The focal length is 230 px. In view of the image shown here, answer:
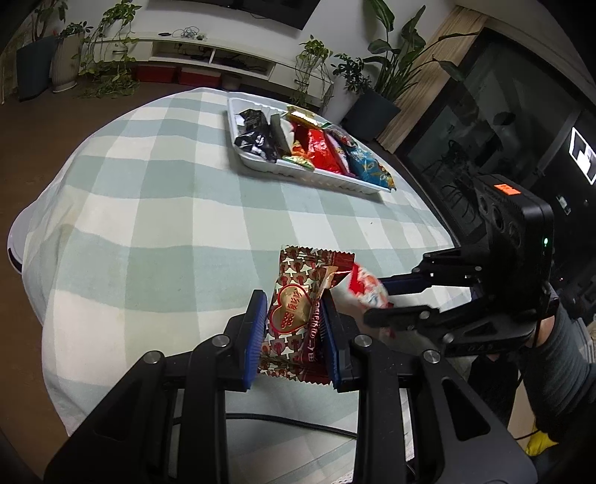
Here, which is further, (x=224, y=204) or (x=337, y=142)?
(x=337, y=142)

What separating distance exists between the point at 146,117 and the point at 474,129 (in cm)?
312.4

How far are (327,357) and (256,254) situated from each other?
13.8 centimetres

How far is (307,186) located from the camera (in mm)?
307

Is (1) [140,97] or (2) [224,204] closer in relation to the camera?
(2) [224,204]

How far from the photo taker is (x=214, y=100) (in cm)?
37.2

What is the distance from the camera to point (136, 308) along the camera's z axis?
129 mm

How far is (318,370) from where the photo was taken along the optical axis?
93 mm

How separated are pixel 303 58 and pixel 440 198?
1.991 m

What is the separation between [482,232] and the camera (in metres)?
1.747

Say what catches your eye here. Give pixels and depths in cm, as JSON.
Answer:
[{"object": "dark red heart-print packet", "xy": [298, 309], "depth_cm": 10.8}]

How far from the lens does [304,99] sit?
1665 mm

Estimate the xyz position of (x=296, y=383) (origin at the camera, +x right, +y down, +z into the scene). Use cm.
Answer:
(0.4, 10.7, 14.6)

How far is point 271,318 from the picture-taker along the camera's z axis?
0.110m

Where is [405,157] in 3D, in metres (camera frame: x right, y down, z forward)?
(1.401, -0.980, 2.426)

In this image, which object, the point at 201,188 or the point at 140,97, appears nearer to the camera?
the point at 201,188

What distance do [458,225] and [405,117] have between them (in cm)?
130.0

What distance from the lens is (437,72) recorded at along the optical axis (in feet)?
5.131
